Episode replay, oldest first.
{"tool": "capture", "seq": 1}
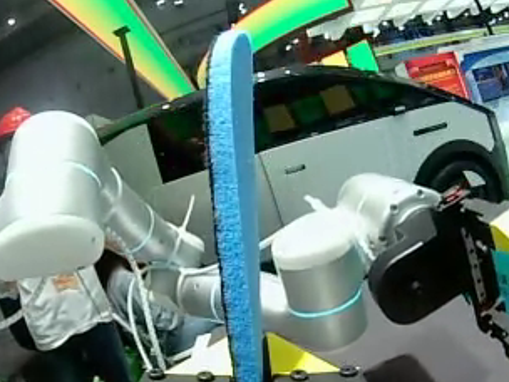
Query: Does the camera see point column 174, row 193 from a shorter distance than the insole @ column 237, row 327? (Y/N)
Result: N
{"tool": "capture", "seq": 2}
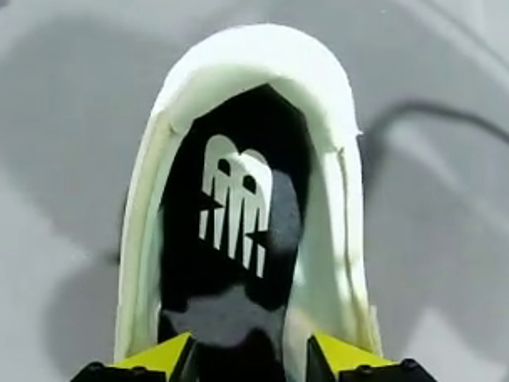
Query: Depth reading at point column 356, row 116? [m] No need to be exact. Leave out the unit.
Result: 0.2
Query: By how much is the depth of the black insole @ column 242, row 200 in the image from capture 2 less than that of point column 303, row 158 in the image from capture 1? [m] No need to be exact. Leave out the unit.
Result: 2.5
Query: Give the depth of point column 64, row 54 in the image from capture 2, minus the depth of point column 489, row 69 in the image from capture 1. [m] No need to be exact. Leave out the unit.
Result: -5.5
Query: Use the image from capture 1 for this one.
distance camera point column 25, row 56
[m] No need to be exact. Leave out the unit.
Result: 4.9
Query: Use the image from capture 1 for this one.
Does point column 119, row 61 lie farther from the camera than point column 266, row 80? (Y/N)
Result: Y
